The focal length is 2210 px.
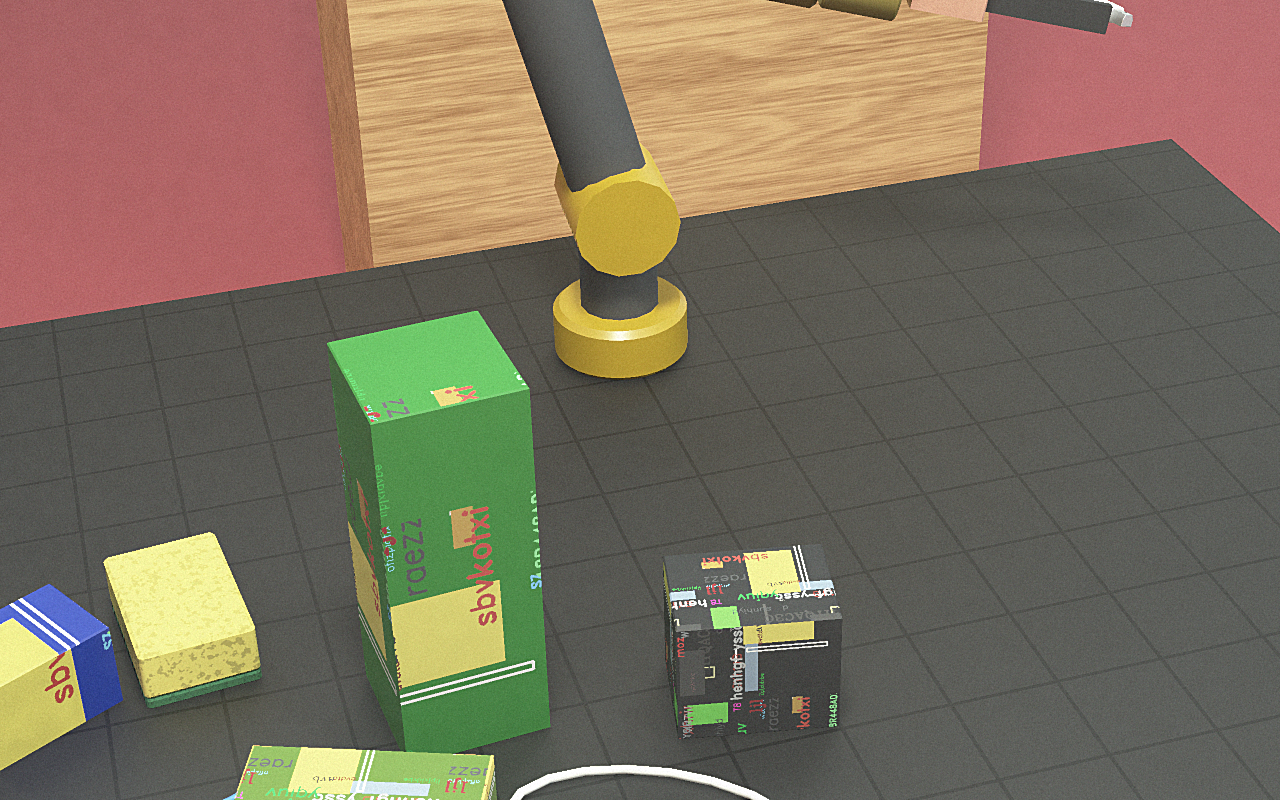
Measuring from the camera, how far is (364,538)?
1.048m

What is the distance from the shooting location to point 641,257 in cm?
133.0

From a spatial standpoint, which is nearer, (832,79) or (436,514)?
(436,514)

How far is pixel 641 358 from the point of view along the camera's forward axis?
4.461ft

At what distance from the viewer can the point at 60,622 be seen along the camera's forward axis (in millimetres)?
1101

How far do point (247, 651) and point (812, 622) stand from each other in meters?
0.290

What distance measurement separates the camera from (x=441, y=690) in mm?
1059

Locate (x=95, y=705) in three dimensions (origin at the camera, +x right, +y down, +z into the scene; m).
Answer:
(-0.273, 0.153, 1.110)

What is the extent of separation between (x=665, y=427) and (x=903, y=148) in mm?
1220

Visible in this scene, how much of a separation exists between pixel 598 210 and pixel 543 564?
225 millimetres

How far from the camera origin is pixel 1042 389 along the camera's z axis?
4.425 ft

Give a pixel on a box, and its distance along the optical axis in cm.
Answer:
(443, 531), 101.2 cm

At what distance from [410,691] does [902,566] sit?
297 mm

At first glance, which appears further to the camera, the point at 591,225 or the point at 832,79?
the point at 832,79

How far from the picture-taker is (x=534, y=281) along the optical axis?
1.477 m

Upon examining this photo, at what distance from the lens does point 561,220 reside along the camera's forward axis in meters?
2.396

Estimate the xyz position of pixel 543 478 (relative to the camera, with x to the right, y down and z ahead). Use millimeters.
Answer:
(-56, 45, 1282)

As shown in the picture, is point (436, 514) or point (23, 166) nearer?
point (436, 514)
